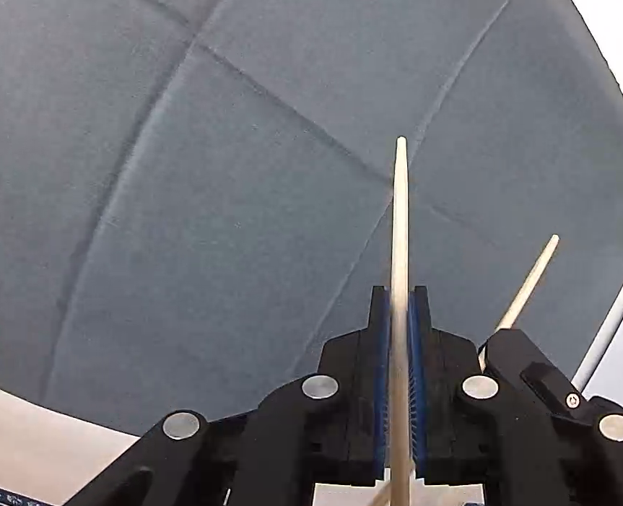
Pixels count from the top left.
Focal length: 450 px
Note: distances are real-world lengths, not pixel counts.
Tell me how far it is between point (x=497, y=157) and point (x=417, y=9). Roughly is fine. Somewhere around 0.17m.
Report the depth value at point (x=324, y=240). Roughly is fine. Roughly 0.35m from the viewpoint.
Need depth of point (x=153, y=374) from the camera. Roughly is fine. The camera is 0.33m from point (x=153, y=374).
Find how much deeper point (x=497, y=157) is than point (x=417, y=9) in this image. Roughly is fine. Roughly 0.09m farther from the camera.
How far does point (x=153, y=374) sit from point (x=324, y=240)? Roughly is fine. It's about 0.18m.
